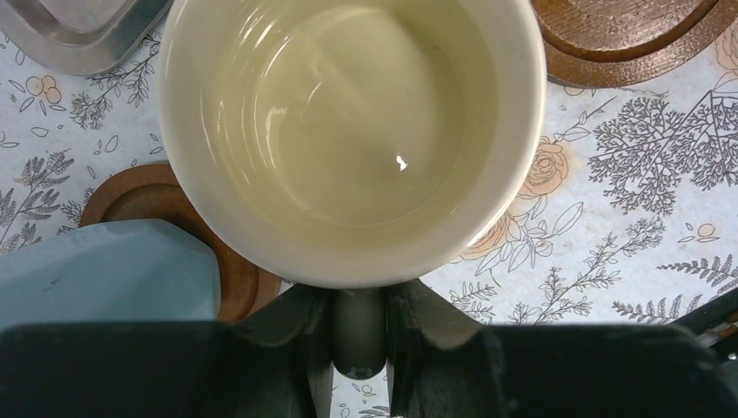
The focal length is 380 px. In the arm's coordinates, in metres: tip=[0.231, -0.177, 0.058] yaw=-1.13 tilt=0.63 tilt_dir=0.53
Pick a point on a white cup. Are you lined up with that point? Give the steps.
White cup: at (337, 247)
Going straight down, the gripper lands at: (365, 260)
Offset right in the picture ≈ -0.005 m
Offset up in the picture ≈ 0.020 m
Picture right, in the arm's axes = (cos(yaw), sin(yaw)) = (cos(-1.13), sin(-1.13)) = (0.427, -0.904)
Picture up, in the arm's axes = (-sin(yaw), cos(yaw)) = (0.904, 0.427)
Move = offset right × picture right + offset up × picture up = -0.005 × (0.427, -0.904) + 0.020 × (0.904, 0.427) = (0.016, 0.013) m
New position = tip + move = (0.231, -0.177) + (0.016, 0.013) = (0.247, -0.164) m
Length of the move = √(0.016² + 0.013²) = 0.021 m
Lined up (within 0.02 m)? 0.021 ≥ 0.02, so no
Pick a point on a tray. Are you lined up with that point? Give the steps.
Tray: at (77, 35)
Going straight down, the gripper lands at: (365, 260)
Offset right in the picture ≈ -0.139 m
Offset up in the picture ≈ 0.093 m
Picture right, in the arm's axes = (cos(yaw), sin(yaw)) = (cos(-1.13), sin(-1.13)) = (0.427, -0.904)
Picture up, in the arm's axes = (-sin(yaw), cos(yaw)) = (0.904, 0.427)
Move = offset right × picture right + offset up × picture up = -0.139 × (0.427, -0.904) + 0.093 × (0.904, 0.427) = (0.025, 0.165) m
New position = tip + move = (0.231, -0.177) + (0.025, 0.165) = (0.256, -0.012) m
Length of the move = √(0.025² + 0.165²) = 0.167 m
Lined up (within 0.02 m)? 0.167 ≥ 0.02, so no
